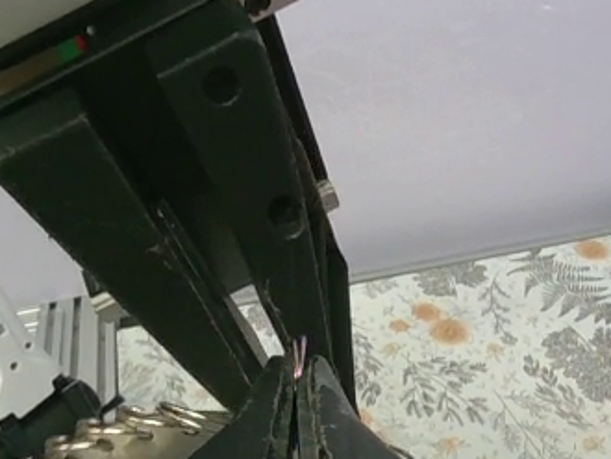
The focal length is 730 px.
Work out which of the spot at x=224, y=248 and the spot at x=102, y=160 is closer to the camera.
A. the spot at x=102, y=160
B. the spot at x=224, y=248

A.

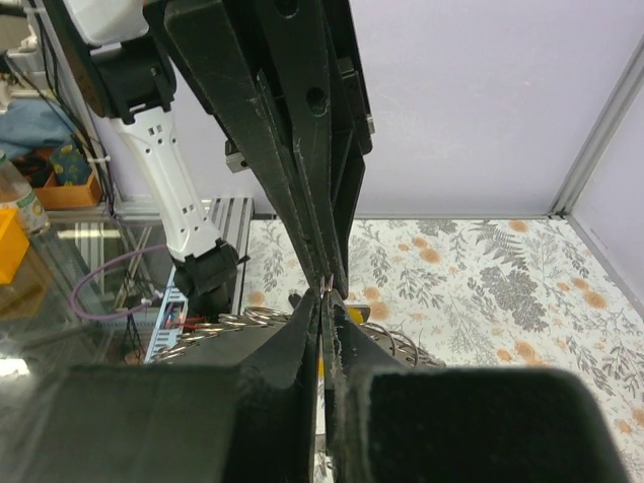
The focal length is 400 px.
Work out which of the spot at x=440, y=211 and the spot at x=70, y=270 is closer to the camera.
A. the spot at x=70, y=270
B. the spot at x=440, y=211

A.

